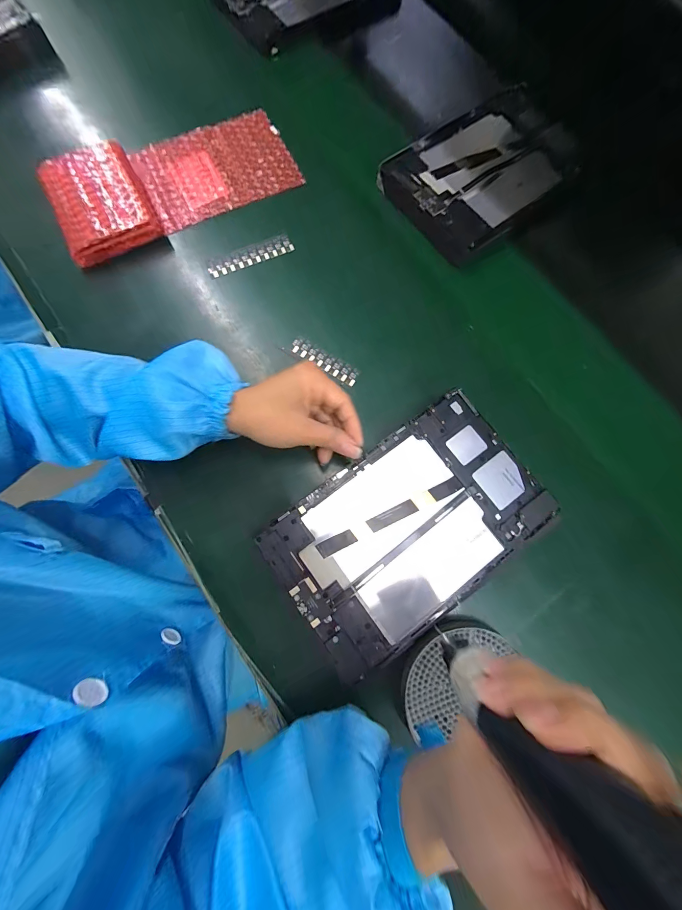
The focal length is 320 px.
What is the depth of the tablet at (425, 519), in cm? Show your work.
Endpoints: (300, 616), (511, 451)
True size ≈ 24.3 cm
Size in the image = sqrt((511 - 300)^2 + (616 - 451)^2) = 268 px
Distance = focal length * true size / size in the image = 320 * 24.3 / 268 = 29.0 cm
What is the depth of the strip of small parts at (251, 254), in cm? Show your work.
Endpoints: (207, 272), (292, 242)
True size ≈ 10.2 cm
Size in the image = sqrt((292 - 207)^2 + (272 - 242)^2) = 90 px
Distance = focal length * true size / size in the image = 320 * 10.2 / 90 = 36.3 cm
